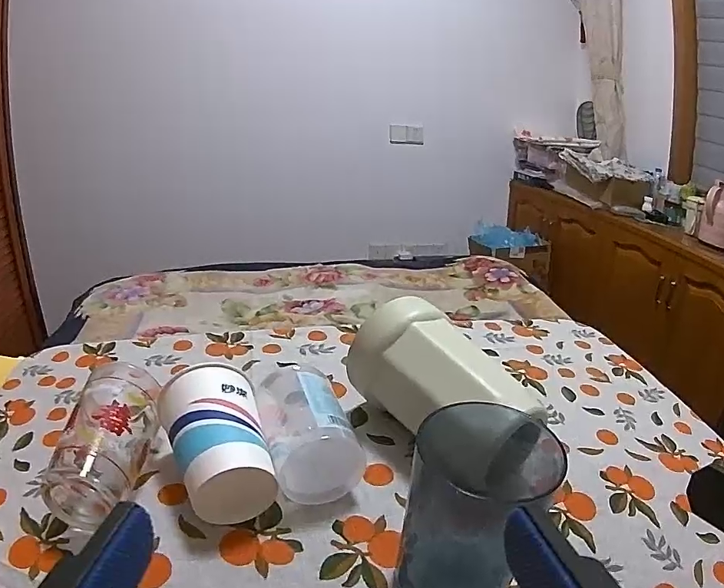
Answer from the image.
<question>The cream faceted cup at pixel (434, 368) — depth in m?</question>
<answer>That's 0.30 m.</answer>
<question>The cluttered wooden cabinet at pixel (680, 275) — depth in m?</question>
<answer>That's 1.35 m.</answer>
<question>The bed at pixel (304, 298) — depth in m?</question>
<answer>That's 1.30 m.</answer>
